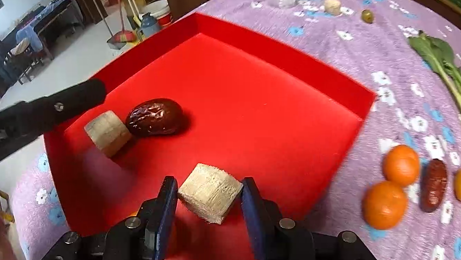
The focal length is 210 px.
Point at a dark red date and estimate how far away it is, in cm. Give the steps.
Position in the image: (156, 117)
Edge pixels: (155, 98), (158, 136)
Apparent size = sqrt((158 - 155)^2 + (136 - 98)^2) = 38 px
Real size: about 3.2 cm
Distance from the camera = focal length * real size / apparent size = 210 * 3.2 / 38 = 17.7 cm
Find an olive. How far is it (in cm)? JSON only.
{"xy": [367, 16], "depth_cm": 23.6}
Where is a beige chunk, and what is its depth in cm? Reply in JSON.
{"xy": [108, 132], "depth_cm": 16.2}
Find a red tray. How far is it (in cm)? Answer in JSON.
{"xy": [262, 82], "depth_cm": 19.9}
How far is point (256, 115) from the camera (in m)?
0.179
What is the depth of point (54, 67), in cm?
231.8
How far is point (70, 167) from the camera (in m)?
0.178
